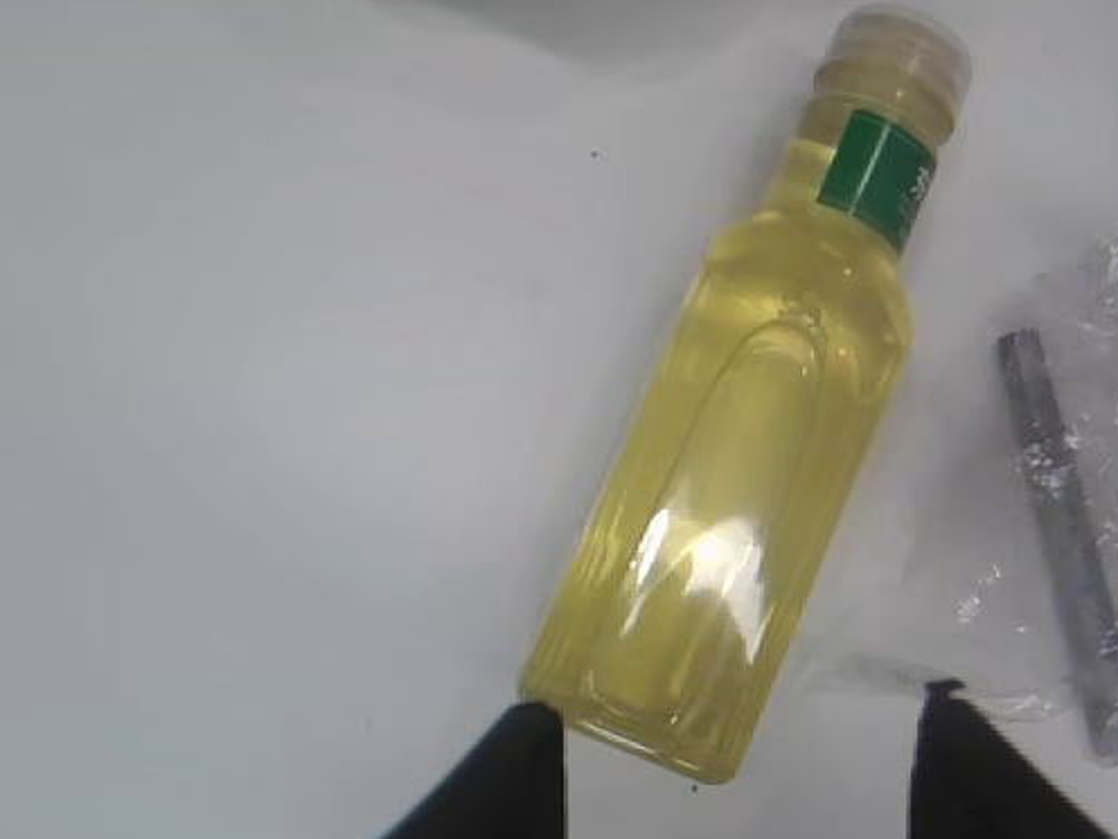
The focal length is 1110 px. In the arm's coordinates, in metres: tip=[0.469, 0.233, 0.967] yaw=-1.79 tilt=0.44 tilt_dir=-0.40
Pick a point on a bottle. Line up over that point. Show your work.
Bottle: at (684, 592)
Spot straight below the gripper: (674, 661)
Gap right in the picture ≈ 0.002 m
Gap up in the picture ≈ 0.017 m
Picture right, in the arm's axes = (cos(yaw), sin(yaw)) = (cos(-1.79), sin(-1.79)) = (-0.217, -0.976)
Picture up, in the arm's axes = (-sin(yaw), cos(yaw)) = (0.976, -0.217)
Move = gap right * picture right + gap up * picture up = 0.002 * (-0.217, -0.976) + 0.017 * (0.976, -0.217) = (0.016, -0.006) m
Goal = tip + move = (0.469, 0.233) + (0.016, -0.006) = (0.485, 0.227) m
Length of the move = sqrt(0.016^2 + (-0.006)^2) = 0.017 m
Lined up already (within 0.02 m)? 0.017 < 0.02, so yes
